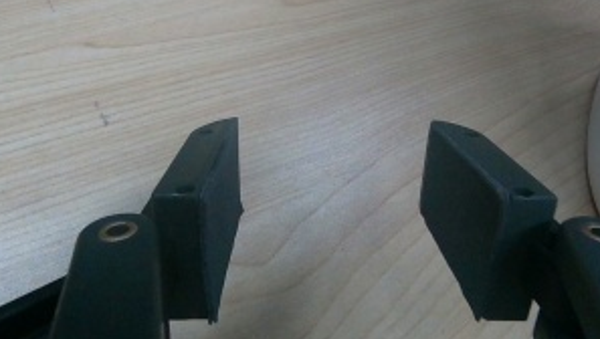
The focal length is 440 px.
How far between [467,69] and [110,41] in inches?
6.37

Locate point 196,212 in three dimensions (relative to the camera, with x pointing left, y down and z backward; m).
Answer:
(0.018, 0.007, -0.076)

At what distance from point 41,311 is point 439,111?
16.6 cm

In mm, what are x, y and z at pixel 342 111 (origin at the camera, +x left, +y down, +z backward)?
(-17, -24, -180)

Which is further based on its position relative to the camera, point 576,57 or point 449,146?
point 576,57

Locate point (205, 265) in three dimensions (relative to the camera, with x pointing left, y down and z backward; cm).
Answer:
(1.7, 1.7, -7.9)

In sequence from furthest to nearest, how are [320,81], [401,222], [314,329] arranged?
1. [320,81]
2. [401,222]
3. [314,329]

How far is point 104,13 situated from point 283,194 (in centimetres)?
11.2

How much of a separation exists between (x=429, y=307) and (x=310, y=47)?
118mm

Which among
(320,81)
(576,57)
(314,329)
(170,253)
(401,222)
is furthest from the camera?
(576,57)

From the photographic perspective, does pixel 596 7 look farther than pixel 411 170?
Yes

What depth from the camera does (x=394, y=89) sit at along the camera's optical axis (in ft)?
0.63

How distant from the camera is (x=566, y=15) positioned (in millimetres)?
252

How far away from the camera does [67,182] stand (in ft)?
0.46

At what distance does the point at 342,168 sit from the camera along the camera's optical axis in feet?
0.54

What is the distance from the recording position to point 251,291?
136 millimetres

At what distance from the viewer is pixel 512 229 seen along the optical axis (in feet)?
0.25

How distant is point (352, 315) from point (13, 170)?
11.7cm

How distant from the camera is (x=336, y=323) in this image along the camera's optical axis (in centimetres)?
13.6

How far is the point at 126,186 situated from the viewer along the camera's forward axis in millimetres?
144

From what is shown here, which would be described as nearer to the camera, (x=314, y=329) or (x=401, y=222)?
(x=314, y=329)

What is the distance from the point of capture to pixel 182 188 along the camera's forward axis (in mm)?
79

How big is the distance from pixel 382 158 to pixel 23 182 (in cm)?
12.5
